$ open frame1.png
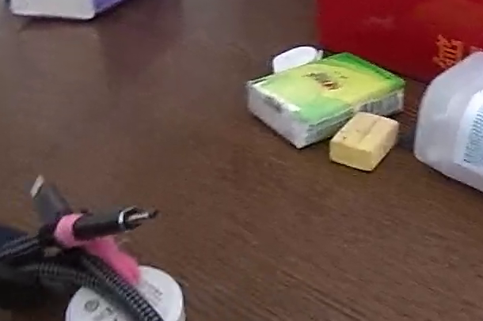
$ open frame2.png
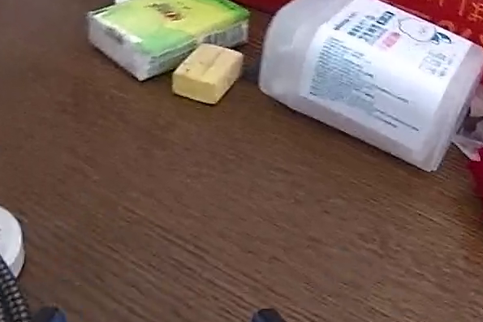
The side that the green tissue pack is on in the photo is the left.
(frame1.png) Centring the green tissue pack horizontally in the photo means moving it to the left.
